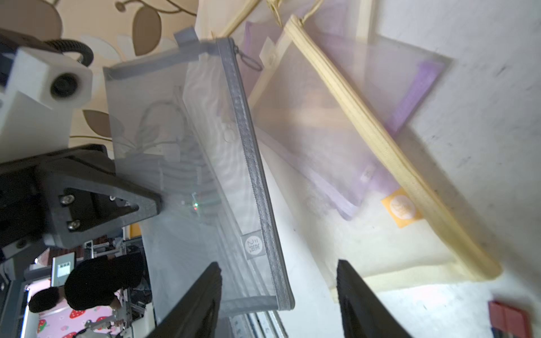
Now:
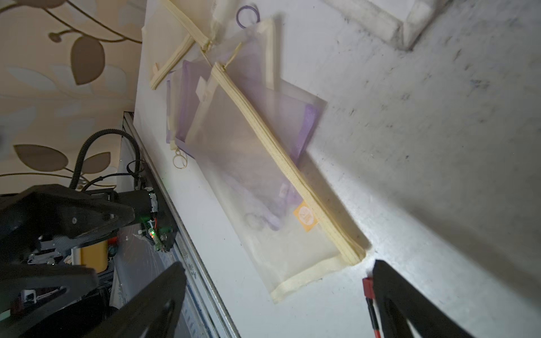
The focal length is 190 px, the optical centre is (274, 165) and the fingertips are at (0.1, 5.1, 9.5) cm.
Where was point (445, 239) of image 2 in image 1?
out of view
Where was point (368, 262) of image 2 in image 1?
[499, 280]
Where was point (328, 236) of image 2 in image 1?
[437, 236]
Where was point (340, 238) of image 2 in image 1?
[458, 241]
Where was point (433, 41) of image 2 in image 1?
out of view
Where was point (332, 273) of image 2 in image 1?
[432, 284]
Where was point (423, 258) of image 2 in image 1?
out of view
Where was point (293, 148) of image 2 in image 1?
[389, 119]
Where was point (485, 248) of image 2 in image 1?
out of view
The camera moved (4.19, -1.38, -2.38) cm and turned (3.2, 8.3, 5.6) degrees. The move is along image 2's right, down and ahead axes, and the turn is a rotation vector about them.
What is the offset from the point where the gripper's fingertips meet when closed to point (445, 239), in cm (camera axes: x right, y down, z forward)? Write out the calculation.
Same point in image 1: out of view, so can't triangulate
Estimated depth ≈ 11.3 cm
Right of the camera ≈ 10.2 cm
Down from the camera ≈ 4.1 cm
Offset = (right, down, depth) - fingertips = (10.2, 4.1, 11.3) - (0.1, 5.1, 9.5) = (10.1, -1.0, 1.8) cm
Between the fingers? no
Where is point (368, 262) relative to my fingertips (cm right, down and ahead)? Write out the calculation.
Same point in image 1: (499, 280)
Lens distortion: small
With the camera's turn undone = (499, 280) rotated by (-3.2, -8.3, -5.6) degrees = (456, 258)
Shift in x = 456 - 368 = 88 px
Pixels from centre = 456 - 274 = 182 px
Depth = (focal length · move right - pixels from centre · move ahead) / shift = (190 · 4.19 - 182 · (-2.38)) / 88 = (796.1 - (-433.16)) / 88 = 1229.26 / 88 = 14.0 cm
Right of the camera ≈ 6.9 cm
Down from the camera ≈ 6.6 cm
Offset = (right, down, depth) - fingertips = (6.9, 6.6, 14.0) - (0.1, 5.1, 9.5) = (6.8, 1.5, 4.5) cm
Between the fingers? no
